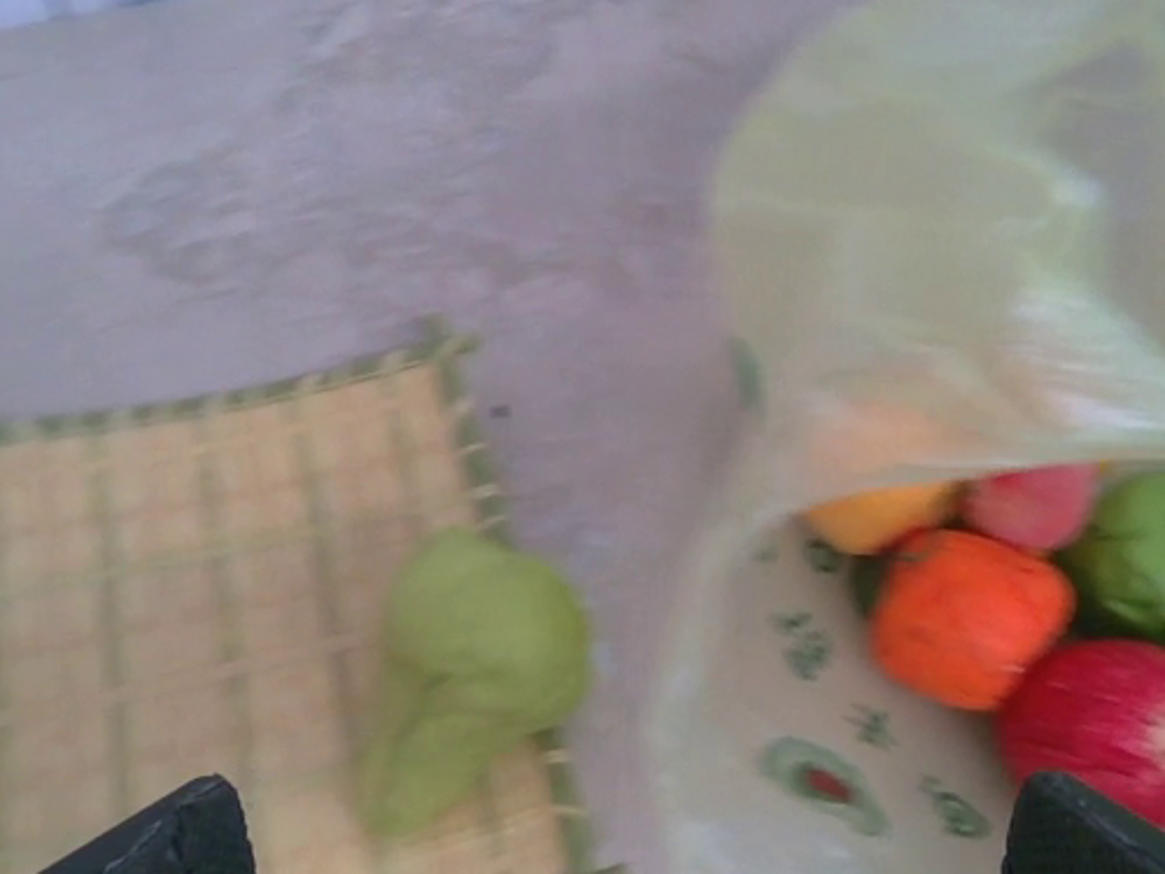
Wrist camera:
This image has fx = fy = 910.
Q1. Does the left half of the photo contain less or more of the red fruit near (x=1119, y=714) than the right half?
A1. less

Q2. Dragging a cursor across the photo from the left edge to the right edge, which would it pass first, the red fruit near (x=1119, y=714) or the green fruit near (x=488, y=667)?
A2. the green fruit

